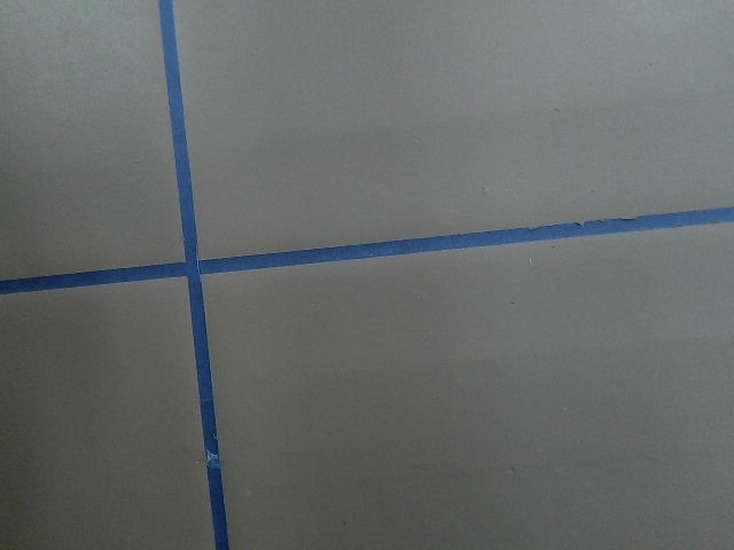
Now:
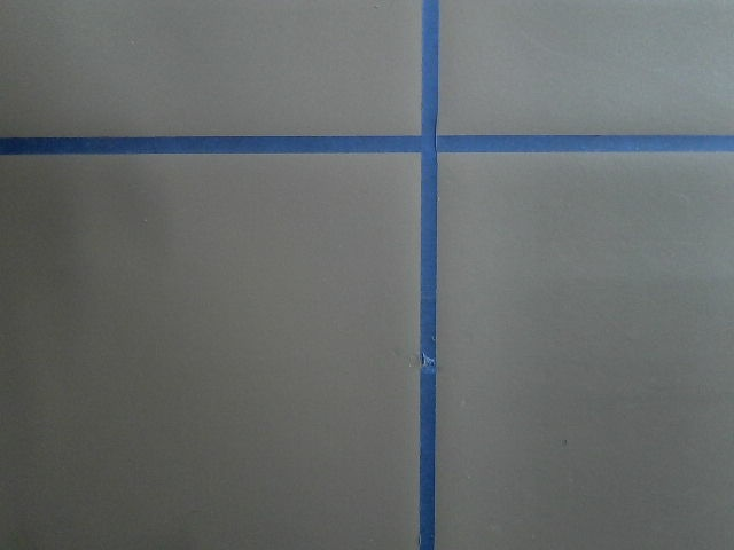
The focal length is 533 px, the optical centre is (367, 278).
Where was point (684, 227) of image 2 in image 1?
[423, 319]
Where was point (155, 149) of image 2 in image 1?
out of view
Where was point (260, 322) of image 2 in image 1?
[66, 433]
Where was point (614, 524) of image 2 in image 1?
out of view
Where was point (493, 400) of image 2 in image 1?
[274, 488]
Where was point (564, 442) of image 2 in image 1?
[343, 523]
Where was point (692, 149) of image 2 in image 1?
[420, 250]
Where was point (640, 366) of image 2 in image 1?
[402, 447]
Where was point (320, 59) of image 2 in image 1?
[96, 207]
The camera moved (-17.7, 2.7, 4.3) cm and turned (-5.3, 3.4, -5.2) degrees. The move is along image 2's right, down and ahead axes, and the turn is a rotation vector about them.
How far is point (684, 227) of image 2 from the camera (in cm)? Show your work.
Match in image 1: (423, 319)
Lens distortion: small
Corrected for the turn = (423, 319) rotated by (5.3, -3.4, 5.2) degrees = (389, 273)
Shift in x = 389 - 684 = -295 px
Pixels from centre = 389 - 367 = 22 px
Depth = (focal length · move right - pixels from centre · move ahead) / shift = (533 · (-17.7) - 22 · 4.3) / (-295) = (-9434.1 - 94.6) / (-295) = -9528.7 / (-295) = 32.3 cm
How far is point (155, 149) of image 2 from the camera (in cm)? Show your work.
Match in image 1: out of view, so can't triangulate
Depth ≈ 31.9 cm
